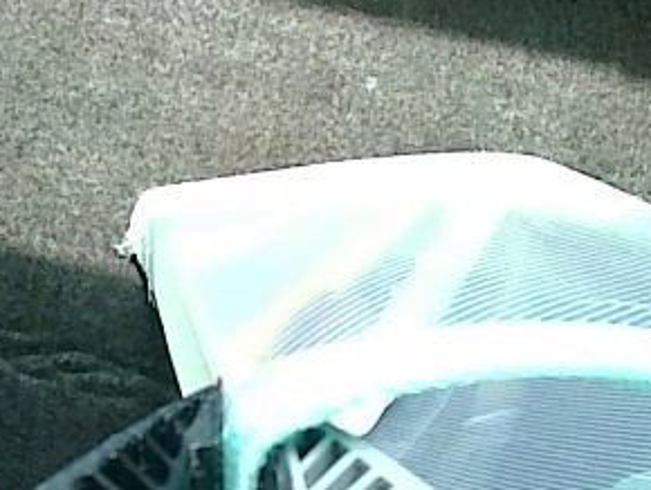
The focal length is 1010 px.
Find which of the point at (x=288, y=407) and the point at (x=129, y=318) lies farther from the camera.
the point at (x=129, y=318)
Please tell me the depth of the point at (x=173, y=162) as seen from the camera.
24.6 cm
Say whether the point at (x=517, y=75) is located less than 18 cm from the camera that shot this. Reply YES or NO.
NO
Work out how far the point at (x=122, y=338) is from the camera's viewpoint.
24.5 cm
